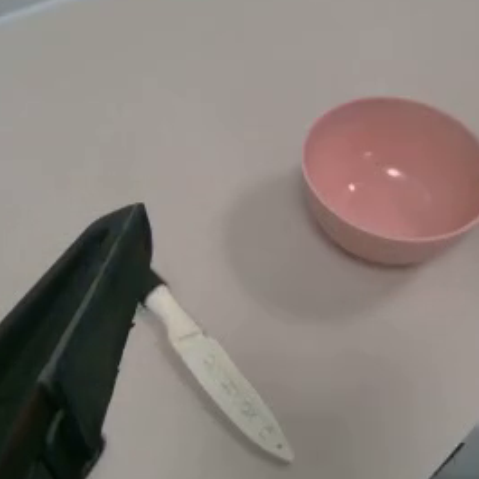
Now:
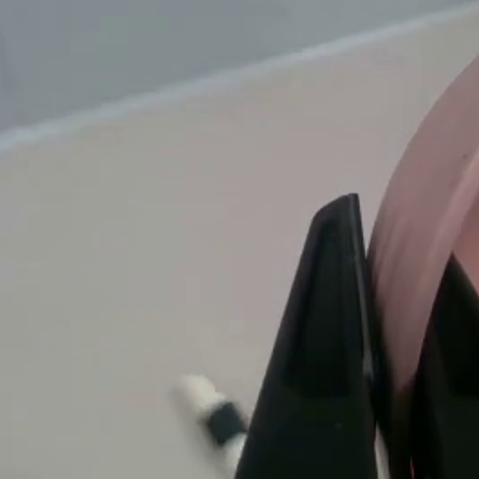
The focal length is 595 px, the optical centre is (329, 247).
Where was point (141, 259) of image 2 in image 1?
[42, 167]
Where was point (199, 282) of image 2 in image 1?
[100, 178]
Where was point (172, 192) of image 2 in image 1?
[58, 106]
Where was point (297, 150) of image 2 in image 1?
[169, 54]
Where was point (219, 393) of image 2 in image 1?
hidden
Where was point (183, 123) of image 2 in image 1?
[55, 43]
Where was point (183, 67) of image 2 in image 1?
out of view
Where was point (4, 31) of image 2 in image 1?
out of view
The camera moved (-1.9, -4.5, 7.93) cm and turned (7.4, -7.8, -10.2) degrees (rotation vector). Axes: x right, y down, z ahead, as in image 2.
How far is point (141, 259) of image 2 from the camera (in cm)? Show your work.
Same point in image 1: (42, 167)
Lens distortion: small
Without the rotation = (42, 167) rotated by (-7.4, 7.8, 10.2) degrees = (150, 207)
Shift in y = 207 - 259 = -52 px
Pixels from centre = 207 - 247 = -40 px
Depth = (focal length * move down - pixels from centre * move ahead) / shift = (595 * (-4.5) - (-40) * 7.93) / (-52) = (-2677.5 - (-317.2)) / (-52) = -2360.3 / (-52) = 45.4 cm
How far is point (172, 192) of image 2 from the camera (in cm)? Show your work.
Same point in image 1: (58, 106)
Lens distortion: small
Without the rotation = (58, 106) rotated by (-7.4, 7.8, 10.2) degrees = (176, 154)
Shift in y = 154 - 192 = -38 px
Pixels from centre = 154 - 247 = -93 px
Depth = (focal length * move down - pixels from centre * move ahead) / shift = (595 * (-4.5) - (-93) * 7.93) / (-38) = (-2677.5 - (-737.49)) / (-38) = -1940.01 / (-38) = 51.1 cm
